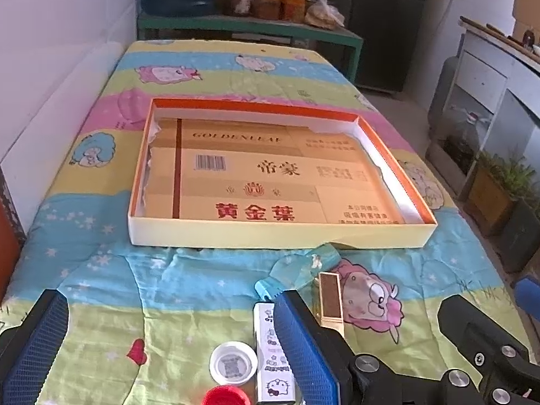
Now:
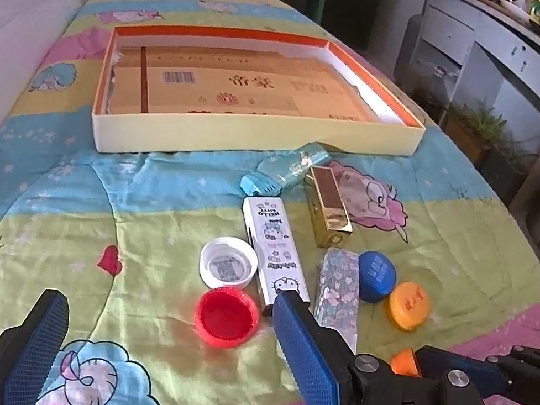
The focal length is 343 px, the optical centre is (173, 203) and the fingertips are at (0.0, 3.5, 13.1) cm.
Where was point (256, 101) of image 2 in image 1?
[281, 192]
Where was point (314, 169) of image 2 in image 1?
[321, 276]
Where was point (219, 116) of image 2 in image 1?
[242, 222]
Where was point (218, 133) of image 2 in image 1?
[240, 236]
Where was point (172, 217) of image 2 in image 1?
[191, 317]
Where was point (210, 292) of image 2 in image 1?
[215, 387]
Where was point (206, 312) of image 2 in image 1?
[210, 403]
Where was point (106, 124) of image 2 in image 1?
[140, 224]
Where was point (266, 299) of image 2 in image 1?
[259, 396]
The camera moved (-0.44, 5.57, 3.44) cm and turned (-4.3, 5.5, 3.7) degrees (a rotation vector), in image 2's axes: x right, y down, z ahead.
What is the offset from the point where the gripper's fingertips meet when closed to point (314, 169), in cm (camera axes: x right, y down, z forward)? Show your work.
Match in image 1: (321, 276)
Lens distortion: too large to triangulate
Depth by eye ≈ 22.7 cm
Right of the camera ≈ 10.0 cm
Down from the camera ≈ -2.4 cm
Offset = (right, down, depth) - fingertips = (10.0, -2.4, 22.7) - (0.0, 3.5, 13.1) = (10.0, -5.9, 9.6) cm
Would closing now pinch that exact spot? no
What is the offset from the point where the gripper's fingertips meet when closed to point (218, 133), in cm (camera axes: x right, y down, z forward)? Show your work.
Match in image 1: (240, 236)
Lens distortion: small
Corrected for the turn = (240, 236) rotated by (4.3, -5.5, -3.7) degrees = (207, 207)
Shift in y = 207 - 133 = 74 px
Pixels from centre = 207 - 203 = 4 px
Depth = (focal length * move down - pixels from centre * move ahead) / shift = (343 * 5.57 - 4 * 3.44) / 74 = (1910.51 - 13.76) / 74 = 1896.75 / 74 = 25.6 cm
Right of the camera ≈ 3.4 cm
Down from the camera ≈ -5.4 cm
Offset = (right, down, depth) - fingertips = (3.4, -5.4, 25.6) - (0.0, 3.5, 13.1) = (3.4, -8.9, 12.5) cm
Would closing now pinch that exact spot? no
